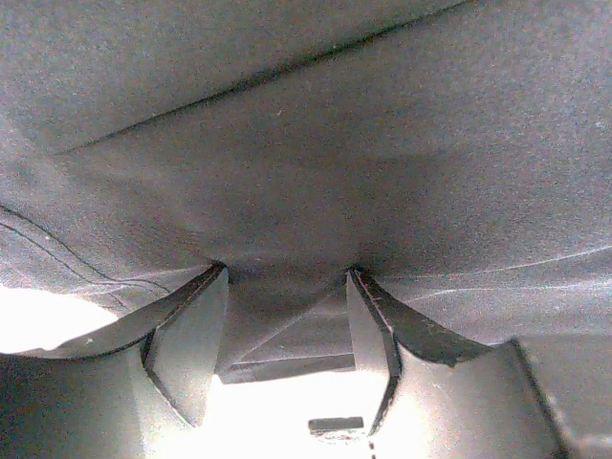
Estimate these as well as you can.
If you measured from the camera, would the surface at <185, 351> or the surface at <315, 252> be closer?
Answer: The closer one is the surface at <185, 351>.
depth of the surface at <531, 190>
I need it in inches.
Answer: Roughly 4.2 inches.
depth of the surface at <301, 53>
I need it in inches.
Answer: 3.1 inches or so.
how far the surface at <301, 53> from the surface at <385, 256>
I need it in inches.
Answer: About 2.9 inches apart.
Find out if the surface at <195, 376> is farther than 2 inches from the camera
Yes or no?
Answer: yes
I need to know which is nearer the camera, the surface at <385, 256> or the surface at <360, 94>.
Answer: The surface at <360, 94>.
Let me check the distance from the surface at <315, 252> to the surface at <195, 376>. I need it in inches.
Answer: I'd say 2.1 inches.
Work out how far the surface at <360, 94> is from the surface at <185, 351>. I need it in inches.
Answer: I'd say 3.0 inches.
